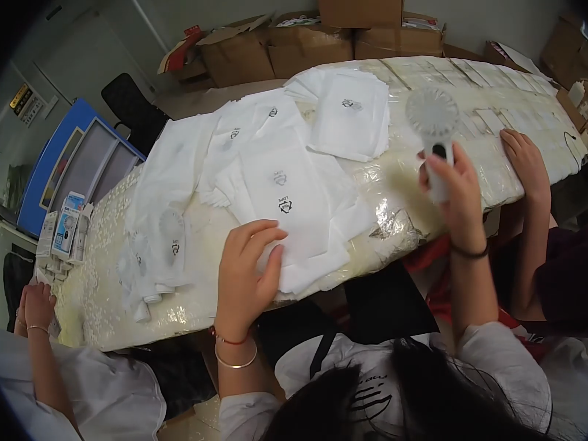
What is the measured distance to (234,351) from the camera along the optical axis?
0.256 metres

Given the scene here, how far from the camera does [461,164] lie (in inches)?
8.25

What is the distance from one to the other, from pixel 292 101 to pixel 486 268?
1.463 ft

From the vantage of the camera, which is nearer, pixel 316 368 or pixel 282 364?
pixel 316 368

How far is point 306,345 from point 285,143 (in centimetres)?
39.6

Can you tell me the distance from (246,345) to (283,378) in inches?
9.08

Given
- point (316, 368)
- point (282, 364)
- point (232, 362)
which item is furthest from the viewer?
point (282, 364)

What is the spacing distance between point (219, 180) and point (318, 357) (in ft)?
1.256

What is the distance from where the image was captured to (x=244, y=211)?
0.338 metres

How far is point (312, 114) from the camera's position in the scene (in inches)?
15.13

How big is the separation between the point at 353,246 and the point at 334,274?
0.148ft

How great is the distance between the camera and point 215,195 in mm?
374

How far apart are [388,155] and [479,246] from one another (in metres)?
0.191

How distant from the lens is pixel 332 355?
0.383m

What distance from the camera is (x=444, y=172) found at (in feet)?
0.669

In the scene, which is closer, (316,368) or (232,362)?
(232,362)

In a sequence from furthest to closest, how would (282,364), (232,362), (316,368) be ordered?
(282,364), (316,368), (232,362)

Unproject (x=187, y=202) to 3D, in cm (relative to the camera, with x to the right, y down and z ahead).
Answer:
(-19.2, -3.5, 37.6)

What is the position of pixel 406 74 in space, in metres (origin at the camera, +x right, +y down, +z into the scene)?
(0.250, -0.341, 0.390)

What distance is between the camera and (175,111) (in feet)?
6.901

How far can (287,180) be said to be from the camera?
33.6 cm

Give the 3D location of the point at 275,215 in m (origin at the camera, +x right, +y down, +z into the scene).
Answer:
(-0.026, -0.007, 0.321)
